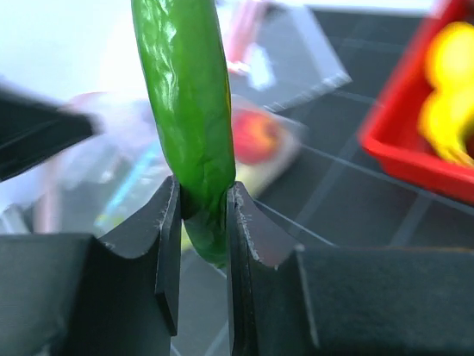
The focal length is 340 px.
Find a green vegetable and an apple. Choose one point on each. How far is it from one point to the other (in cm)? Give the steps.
Green vegetable: at (180, 49), depth ≈ 10.6 cm
Apple: at (257, 132), depth ≈ 38.5 cm
Offset in the image plane ≈ 6.3 cm
Depth offset = 38.5 - 10.6 = 27.9 cm
Distance = √(offset in the image plane² + depth offset²) = √(6.3² + 27.9²) = 28.6 cm
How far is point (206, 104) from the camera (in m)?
0.12
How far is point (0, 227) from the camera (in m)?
0.74
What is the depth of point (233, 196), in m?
0.12
